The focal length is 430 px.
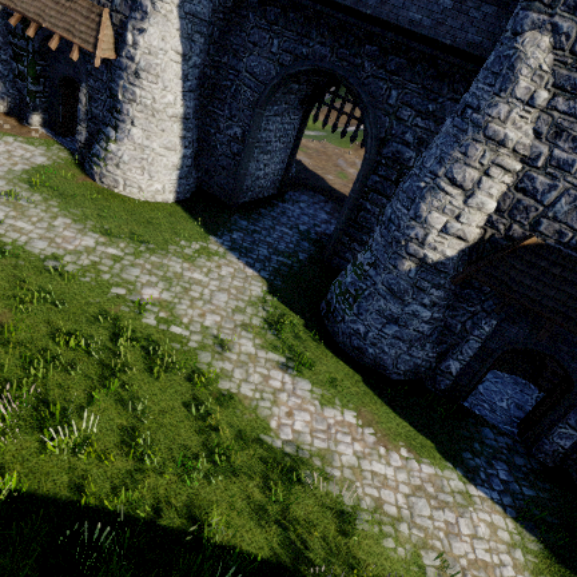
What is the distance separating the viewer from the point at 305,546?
802 centimetres

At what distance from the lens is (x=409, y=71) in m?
13.6

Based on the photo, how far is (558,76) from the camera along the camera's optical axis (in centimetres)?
930

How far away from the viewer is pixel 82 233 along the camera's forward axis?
540 inches

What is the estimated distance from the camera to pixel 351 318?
511 inches

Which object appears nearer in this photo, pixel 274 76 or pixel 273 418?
pixel 273 418

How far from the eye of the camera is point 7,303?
34.0 ft

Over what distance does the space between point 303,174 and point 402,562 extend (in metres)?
21.6

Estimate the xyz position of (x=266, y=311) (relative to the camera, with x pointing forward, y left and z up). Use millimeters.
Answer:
(13540, 711, -754)

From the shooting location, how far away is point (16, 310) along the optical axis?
10.3 metres

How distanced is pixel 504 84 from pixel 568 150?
2053 millimetres

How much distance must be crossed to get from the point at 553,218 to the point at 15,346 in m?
12.8

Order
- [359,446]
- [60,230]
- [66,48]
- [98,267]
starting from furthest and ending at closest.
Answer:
1. [66,48]
2. [60,230]
3. [98,267]
4. [359,446]

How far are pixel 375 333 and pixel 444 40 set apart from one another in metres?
8.73

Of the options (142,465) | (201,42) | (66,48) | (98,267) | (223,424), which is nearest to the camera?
(142,465)

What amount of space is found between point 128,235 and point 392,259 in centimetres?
875

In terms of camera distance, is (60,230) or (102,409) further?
(60,230)

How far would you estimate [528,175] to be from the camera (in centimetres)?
1019

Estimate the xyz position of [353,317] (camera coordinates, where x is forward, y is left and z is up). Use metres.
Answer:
(12.93, -1.95, -0.88)

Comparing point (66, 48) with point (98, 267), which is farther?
point (66, 48)

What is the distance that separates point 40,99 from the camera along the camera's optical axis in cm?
1843

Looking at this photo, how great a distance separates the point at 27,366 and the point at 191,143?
11.4m

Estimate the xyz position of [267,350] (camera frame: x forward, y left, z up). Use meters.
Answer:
(12.09, 0.60, -1.77)
